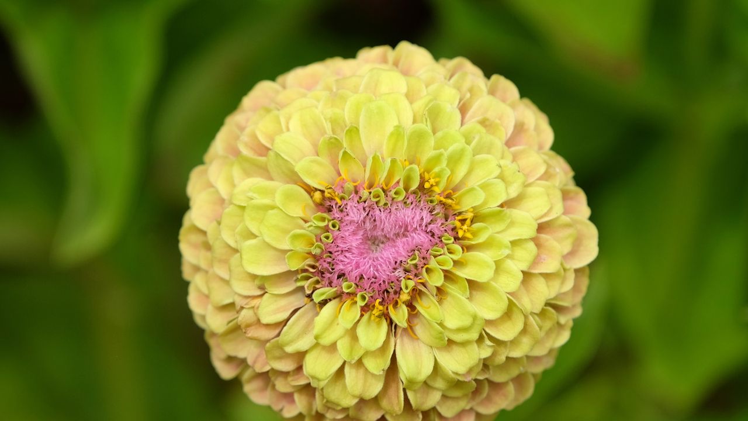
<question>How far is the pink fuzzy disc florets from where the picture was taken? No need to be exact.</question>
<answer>Close to 18 cm.</answer>
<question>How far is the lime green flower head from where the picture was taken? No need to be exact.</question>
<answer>Close to 18 cm.</answer>
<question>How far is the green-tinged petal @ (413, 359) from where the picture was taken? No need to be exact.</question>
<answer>Close to 17 cm.</answer>
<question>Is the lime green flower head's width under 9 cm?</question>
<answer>yes</answer>
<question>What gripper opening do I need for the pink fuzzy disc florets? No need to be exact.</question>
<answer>Somewhere near 2 cm.</answer>
